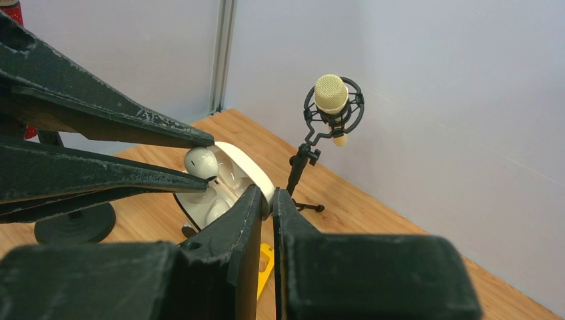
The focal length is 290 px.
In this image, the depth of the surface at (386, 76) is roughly 57 centimetres.
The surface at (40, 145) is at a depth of 8 centimetres.
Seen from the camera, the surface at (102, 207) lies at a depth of 49 centimetres.
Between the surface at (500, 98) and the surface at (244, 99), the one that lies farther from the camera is the surface at (244, 99).
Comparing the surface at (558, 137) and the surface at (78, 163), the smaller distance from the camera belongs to the surface at (78, 163).
